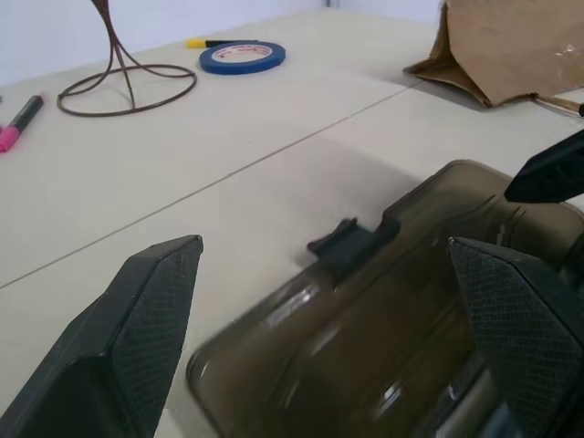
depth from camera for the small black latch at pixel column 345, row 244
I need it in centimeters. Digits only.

20.3

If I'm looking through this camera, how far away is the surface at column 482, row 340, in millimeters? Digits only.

86

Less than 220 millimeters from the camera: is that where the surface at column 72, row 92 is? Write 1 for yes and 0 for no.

0

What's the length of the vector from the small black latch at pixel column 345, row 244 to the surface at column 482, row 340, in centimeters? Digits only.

12.0

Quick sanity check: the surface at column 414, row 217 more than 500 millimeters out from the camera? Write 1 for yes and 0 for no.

0

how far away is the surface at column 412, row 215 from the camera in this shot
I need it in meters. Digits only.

0.217

